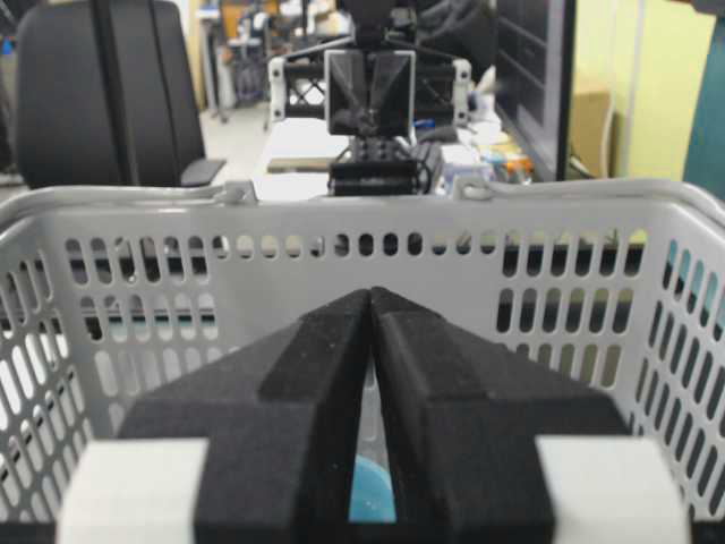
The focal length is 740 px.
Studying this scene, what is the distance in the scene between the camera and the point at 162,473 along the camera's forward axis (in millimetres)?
80

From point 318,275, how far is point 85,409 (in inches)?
7.73

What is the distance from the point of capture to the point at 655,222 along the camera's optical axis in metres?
0.460

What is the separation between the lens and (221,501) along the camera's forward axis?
0.080 m

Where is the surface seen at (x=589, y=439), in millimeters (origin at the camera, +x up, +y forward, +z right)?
(-17, 81, 26)

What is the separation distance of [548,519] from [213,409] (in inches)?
1.57

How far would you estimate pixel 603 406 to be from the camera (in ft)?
0.275

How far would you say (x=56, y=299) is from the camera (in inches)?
18.99

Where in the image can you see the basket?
(543, 249)

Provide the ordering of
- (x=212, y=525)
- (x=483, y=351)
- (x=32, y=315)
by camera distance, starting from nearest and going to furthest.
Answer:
1. (x=212, y=525)
2. (x=483, y=351)
3. (x=32, y=315)

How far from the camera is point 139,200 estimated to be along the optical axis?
47.2 centimetres

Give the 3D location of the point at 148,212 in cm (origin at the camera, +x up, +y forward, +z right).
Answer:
(4.4, 46.7, -13.2)

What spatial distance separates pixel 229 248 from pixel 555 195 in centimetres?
21.1

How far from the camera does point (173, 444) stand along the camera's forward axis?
8.2cm

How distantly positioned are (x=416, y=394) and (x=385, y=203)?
1.224 ft

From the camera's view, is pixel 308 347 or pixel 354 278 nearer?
pixel 308 347

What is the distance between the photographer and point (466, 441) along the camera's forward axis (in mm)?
84

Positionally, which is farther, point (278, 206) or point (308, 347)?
point (278, 206)
